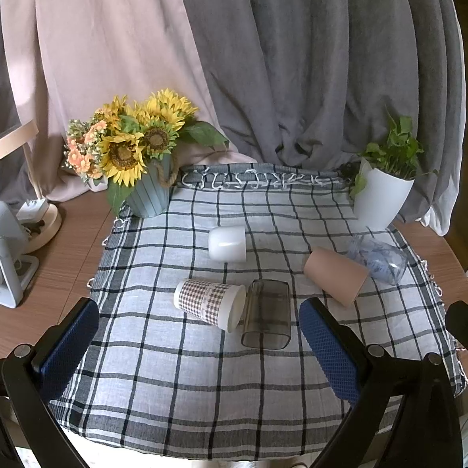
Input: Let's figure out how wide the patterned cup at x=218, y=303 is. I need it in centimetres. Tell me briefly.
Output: The patterned cup at x=218, y=303 is approximately 5.9cm in width.
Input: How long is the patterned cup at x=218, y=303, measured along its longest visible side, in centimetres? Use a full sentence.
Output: Measured along its longest side, the patterned cup at x=218, y=303 is about 10.4cm.
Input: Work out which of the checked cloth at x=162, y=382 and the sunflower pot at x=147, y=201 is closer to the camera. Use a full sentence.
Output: Comparing the checked cloth at x=162, y=382 and the sunflower pot at x=147, y=201, the smaller distance from the camera belongs to the checked cloth.
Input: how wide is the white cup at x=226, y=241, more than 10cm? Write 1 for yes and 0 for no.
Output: 0
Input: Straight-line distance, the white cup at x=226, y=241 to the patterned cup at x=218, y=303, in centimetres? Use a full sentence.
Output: Between the white cup at x=226, y=241 and the patterned cup at x=218, y=303, the distance is 12.7cm.
